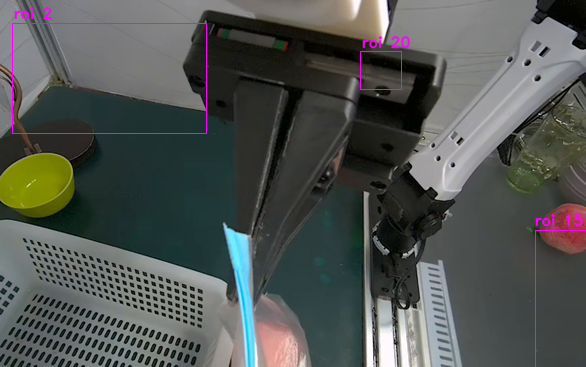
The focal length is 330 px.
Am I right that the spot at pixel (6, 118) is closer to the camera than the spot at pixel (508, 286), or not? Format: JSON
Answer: {"answer": true}
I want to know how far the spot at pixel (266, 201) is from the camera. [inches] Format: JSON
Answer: {"answer_in": 5.3}
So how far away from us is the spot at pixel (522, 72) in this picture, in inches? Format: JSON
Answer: {"answer_in": 15.3}
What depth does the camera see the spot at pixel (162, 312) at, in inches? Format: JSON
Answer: {"answer_in": 16.3}
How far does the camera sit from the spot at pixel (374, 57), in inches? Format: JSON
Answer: {"answer_in": 5.2}
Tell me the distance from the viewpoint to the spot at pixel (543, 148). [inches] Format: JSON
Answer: {"answer_in": 26.2}
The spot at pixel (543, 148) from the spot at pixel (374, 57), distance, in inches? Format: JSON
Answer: {"answer_in": 26.7}
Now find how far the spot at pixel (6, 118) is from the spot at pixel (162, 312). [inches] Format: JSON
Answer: {"answer_in": 12.7}
